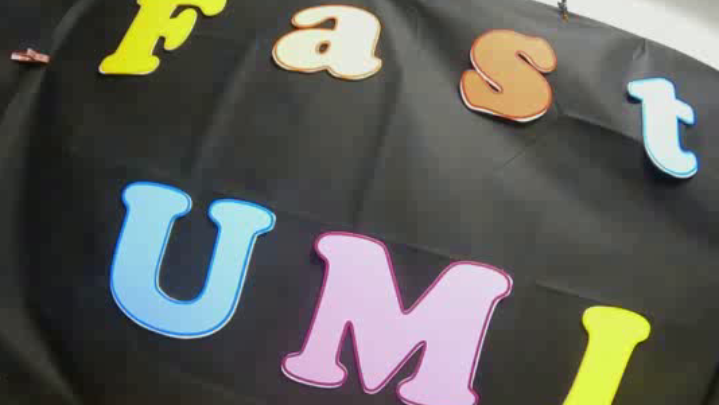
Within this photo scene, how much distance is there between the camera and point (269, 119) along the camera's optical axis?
2.872ft

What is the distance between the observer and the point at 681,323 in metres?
0.70

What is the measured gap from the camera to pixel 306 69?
90.7cm

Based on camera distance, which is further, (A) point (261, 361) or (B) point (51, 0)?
(B) point (51, 0)

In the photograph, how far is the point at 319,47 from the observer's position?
923 millimetres

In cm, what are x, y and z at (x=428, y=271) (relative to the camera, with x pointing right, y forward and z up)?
(12.3, 76.3, -13.7)

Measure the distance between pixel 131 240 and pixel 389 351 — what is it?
22.67 inches

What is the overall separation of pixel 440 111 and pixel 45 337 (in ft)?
3.48

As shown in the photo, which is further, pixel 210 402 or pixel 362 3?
pixel 362 3

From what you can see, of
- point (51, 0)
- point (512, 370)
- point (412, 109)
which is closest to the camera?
point (512, 370)

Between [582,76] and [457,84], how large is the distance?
0.966 feet

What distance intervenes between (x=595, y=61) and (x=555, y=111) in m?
0.21

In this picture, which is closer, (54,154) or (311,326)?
(311,326)

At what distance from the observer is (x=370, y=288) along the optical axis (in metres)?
0.76

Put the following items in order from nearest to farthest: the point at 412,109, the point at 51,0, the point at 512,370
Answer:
the point at 512,370
the point at 412,109
the point at 51,0

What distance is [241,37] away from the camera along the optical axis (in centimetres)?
95.7

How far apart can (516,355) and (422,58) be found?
2.297ft

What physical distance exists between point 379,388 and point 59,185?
0.89 meters

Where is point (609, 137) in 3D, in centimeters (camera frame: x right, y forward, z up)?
(51.9, 81.1, 16.7)

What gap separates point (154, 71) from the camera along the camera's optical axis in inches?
37.69

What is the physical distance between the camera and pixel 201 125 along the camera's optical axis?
89.2cm

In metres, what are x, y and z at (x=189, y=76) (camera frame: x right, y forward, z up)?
(-0.387, 0.938, 0.347)

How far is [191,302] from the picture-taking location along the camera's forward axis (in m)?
0.78
